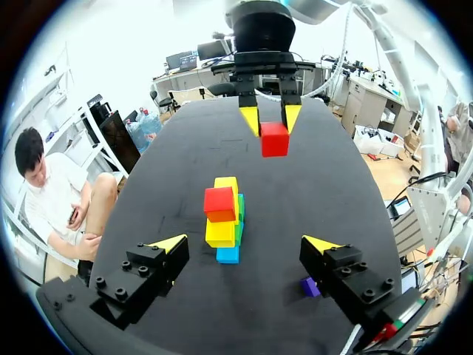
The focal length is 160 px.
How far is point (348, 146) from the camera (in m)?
0.39
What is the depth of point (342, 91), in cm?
188.8
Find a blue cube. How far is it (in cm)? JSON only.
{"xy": [227, 255], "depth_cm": 20.5}
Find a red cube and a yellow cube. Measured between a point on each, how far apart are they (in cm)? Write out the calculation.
Red cube: at (275, 134), depth ≈ 15.9 cm
Yellow cube: at (220, 232), depth ≈ 16.8 cm
Gap in the image plane ≈ 12.3 cm
Depth gap = 16.8 − 15.9 = 0.9 cm
Straight-line distance = √(gap in the image plane² + depth gap²) = √(12.3² + 0.9²) = 12.3 cm
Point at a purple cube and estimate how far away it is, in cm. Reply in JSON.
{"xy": [307, 284], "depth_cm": 16.9}
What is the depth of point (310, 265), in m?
0.08
